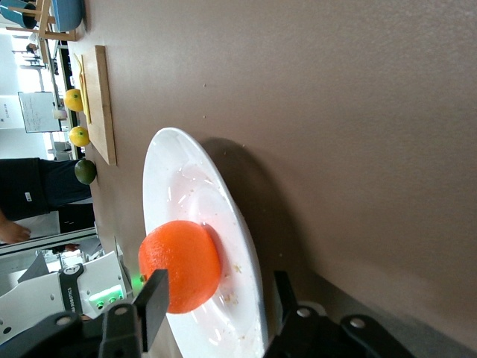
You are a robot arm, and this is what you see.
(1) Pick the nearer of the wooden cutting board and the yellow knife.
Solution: The wooden cutting board.
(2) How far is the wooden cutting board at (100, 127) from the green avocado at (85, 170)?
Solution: Around 394 mm.
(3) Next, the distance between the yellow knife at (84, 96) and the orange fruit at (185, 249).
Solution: Around 721 mm.
